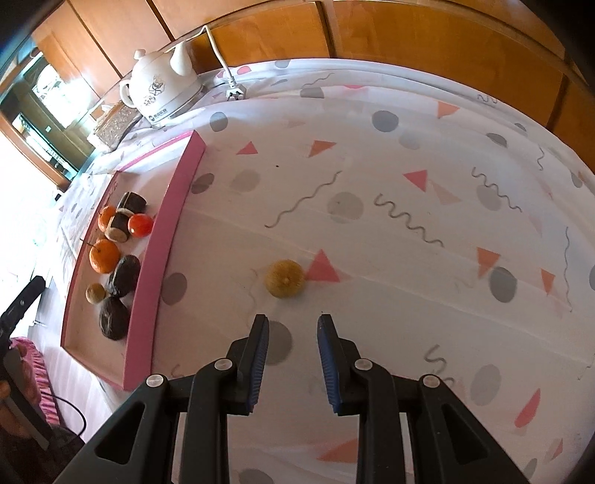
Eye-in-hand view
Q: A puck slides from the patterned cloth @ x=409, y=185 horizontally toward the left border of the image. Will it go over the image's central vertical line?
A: yes
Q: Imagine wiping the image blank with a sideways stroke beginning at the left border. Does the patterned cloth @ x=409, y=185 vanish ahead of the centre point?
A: no
